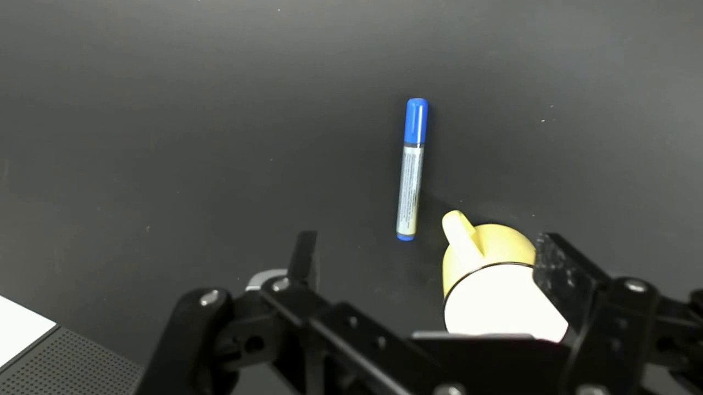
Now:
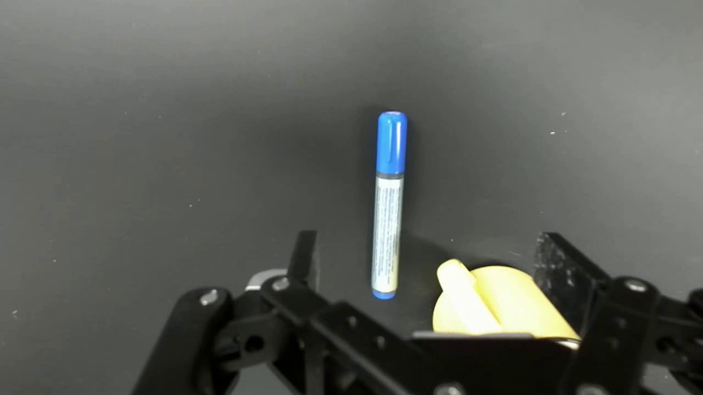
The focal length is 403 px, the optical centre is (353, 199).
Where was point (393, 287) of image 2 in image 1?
[412, 231]
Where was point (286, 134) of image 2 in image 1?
[340, 110]
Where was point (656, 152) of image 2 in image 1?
[632, 139]
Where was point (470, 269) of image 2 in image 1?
[474, 225]
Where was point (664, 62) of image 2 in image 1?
[637, 66]
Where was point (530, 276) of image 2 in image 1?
[524, 235]
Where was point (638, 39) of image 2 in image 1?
[614, 48]
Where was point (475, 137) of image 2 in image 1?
[481, 119]
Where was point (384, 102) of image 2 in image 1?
[412, 89]
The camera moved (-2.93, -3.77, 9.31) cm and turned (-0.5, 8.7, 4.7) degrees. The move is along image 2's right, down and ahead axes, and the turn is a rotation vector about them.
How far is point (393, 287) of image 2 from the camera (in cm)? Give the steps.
In image 1: (412, 231)
Lens distortion: small
With the camera's turn undone = (412, 231) rotated by (0.5, -8.7, -4.7) degrees = (353, 225)
Parallax in y = 225 − 287 = -62 px
Pixels from centre = 225 − 199 = 26 px
Depth = (focal length × move down − pixels from centre × move ahead) ÷ parallax = (403 × (-3.77) − 26 × 9.31) ÷ (-62) = (-1519.31 − 242.06) ÷ (-62) = -1761.37 ÷ (-62) = 28.4 cm
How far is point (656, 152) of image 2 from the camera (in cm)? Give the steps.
In image 1: (632, 139)
Lens distortion: small
With the camera's turn undone = (632, 139) rotated by (0.5, -8.7, -4.7) degrees = (545, 122)
Parallax in x = 545 − 656 = -111 px
Pixels from centre = 545 − 353 = 192 px
Depth = (focal length × move right − pixels from centre × move ahead) ÷ parallax = (403 × (-2.93) − 192 × 9.31) ÷ (-111) = (-1180.79 − 1787.52) ÷ (-111) = -2968.31 ÷ (-111) = 26.7 cm
